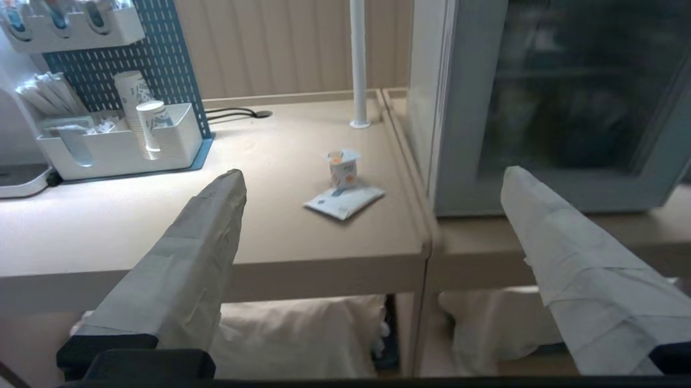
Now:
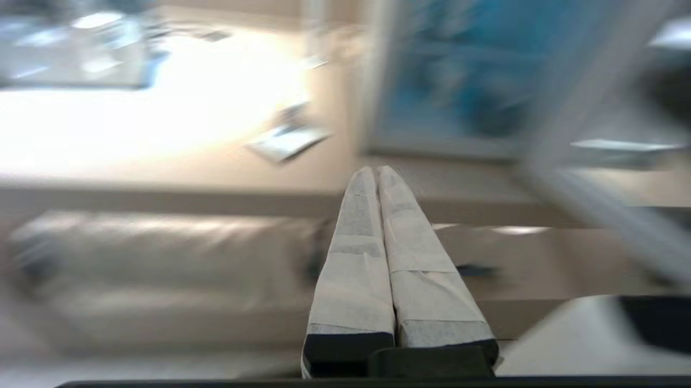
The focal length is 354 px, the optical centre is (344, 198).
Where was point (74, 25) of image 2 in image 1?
[135, 110]
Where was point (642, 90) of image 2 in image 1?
out of view
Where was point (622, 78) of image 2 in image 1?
out of view
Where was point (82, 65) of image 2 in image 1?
[140, 148]
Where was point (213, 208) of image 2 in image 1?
[269, 283]
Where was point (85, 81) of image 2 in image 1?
[142, 164]
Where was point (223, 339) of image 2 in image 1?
out of view
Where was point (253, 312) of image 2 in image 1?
out of view
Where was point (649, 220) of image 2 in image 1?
out of view
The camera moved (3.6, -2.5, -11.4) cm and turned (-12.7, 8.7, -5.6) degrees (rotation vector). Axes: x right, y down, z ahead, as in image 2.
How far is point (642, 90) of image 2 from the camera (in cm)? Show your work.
In image 1: out of view, so can't triangulate
Depth by eye: about 56.1 cm
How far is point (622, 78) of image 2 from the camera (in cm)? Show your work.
In image 1: out of view, so can't triangulate
Depth by eye: about 55.3 cm
